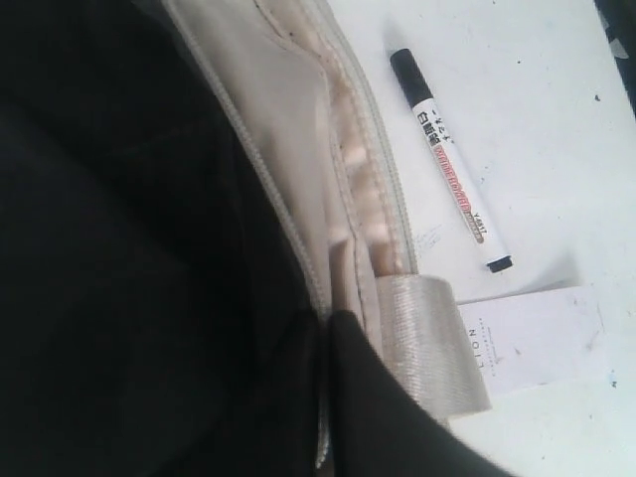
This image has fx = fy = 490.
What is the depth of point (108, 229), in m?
0.202
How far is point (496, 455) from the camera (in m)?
0.244
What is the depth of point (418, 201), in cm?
27.0
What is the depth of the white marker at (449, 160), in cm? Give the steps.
Physical size ~ 13.5 cm
Opposite edges: (396, 51), (502, 270)
Apparent size = sqrt((502 - 396)**2 + (270 - 51)**2) = 243 px
Distance = focal length * physical size / apparent size = 490 * 13.5 / 243 = 27.2 cm
